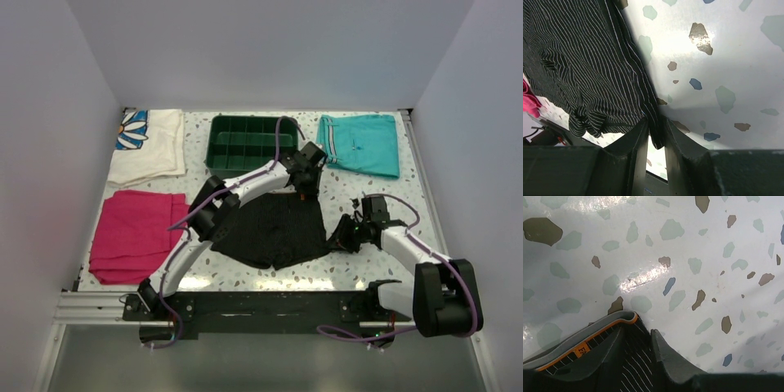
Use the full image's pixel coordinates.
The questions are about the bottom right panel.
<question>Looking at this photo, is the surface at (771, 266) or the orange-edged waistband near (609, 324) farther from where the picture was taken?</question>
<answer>the surface at (771, 266)</answer>
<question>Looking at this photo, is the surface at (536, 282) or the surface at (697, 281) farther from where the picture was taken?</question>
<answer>the surface at (697, 281)</answer>
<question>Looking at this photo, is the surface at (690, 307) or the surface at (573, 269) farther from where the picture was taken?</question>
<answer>the surface at (690, 307)</answer>
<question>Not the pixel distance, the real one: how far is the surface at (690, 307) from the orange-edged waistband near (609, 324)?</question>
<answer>7.2 cm</answer>
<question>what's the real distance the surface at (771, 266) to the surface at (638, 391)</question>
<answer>17.5 cm</answer>
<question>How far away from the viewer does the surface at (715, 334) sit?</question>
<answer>19.5 cm</answer>
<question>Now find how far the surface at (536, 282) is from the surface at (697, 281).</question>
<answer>12.1 cm</answer>
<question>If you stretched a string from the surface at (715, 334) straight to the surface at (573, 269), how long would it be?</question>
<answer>14.4 cm</answer>
